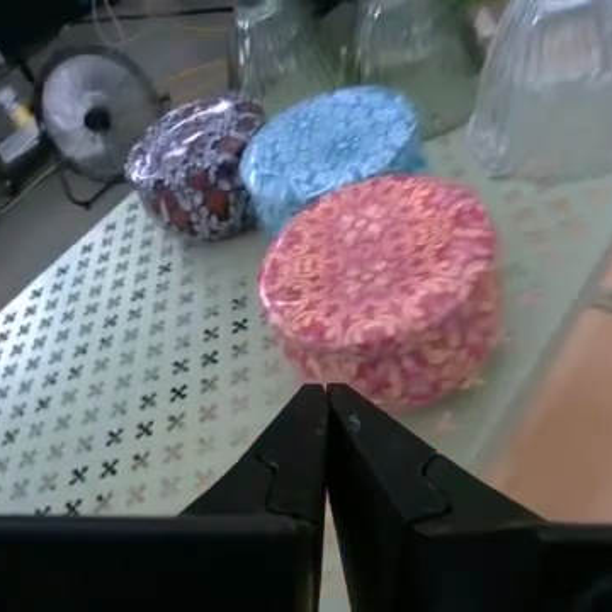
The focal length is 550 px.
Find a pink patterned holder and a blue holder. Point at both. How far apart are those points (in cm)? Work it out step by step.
Pink patterned holder: at (379, 281), depth: about 12.1 cm
Blue holder: at (342, 138), depth: about 18.4 cm
Difference in the image plane: about 5.1 cm
Depth difference = 18.4 - 12.1 = 6.3 cm
Distance = sqrt(difference in the image plane^2 + depth difference^2) = sqrt(5.1^2 + 6.3^2) = 8.1 cm
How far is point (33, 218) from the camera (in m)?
2.71
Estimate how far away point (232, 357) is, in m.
0.19
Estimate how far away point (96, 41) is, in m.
3.65
